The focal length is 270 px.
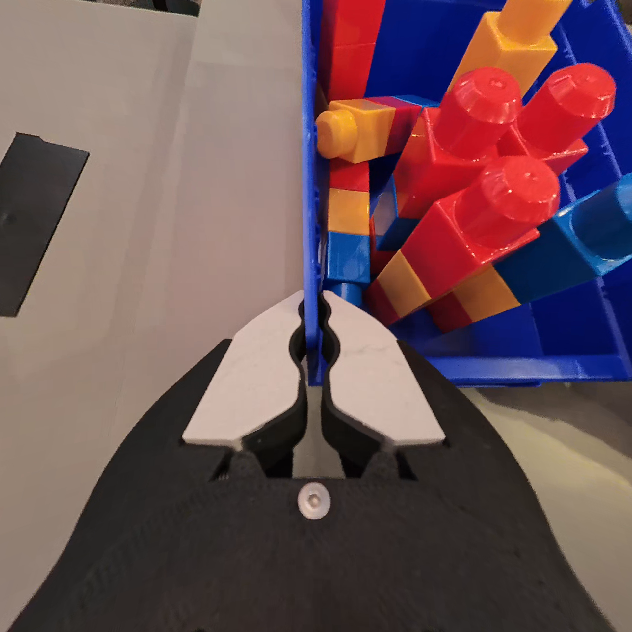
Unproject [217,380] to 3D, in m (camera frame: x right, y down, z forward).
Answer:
(-0.029, 0.019, 0.078)

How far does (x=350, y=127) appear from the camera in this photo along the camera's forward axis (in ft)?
0.57

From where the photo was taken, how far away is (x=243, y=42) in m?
0.28

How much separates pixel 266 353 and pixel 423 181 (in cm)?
10.6

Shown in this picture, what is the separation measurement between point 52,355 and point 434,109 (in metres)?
0.32

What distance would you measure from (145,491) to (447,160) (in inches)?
5.87

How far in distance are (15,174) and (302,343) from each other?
370mm

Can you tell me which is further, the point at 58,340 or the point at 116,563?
the point at 58,340

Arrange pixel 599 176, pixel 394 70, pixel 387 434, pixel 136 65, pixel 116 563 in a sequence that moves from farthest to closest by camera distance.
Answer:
pixel 136 65 → pixel 394 70 → pixel 599 176 → pixel 387 434 → pixel 116 563

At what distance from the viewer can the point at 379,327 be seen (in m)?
0.10

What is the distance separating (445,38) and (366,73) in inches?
3.69

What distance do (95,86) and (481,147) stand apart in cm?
42.2

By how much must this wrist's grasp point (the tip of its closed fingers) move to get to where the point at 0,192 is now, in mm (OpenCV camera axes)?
(-308, -110, 116)

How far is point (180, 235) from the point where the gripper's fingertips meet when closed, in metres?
0.14

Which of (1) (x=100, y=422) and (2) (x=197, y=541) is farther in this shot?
(1) (x=100, y=422)

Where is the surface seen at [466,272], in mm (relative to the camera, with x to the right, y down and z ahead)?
(61, -18, 107)

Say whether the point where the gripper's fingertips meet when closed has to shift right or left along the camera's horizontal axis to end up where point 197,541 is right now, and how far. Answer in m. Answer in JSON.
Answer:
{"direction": "left", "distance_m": 0.020}

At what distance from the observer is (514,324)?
222 mm

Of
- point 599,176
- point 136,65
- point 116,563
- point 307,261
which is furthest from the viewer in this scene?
point 136,65

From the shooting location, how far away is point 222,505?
48 mm

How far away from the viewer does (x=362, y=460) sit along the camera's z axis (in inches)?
2.76

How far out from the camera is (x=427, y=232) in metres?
0.12

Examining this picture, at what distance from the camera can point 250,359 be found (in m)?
0.09

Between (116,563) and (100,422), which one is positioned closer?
(116,563)

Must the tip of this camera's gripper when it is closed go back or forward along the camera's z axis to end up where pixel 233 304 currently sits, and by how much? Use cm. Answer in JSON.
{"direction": "forward", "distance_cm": 6.4}

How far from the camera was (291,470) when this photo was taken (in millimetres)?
180

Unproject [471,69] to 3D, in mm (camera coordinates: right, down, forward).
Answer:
(91, -145, 156)
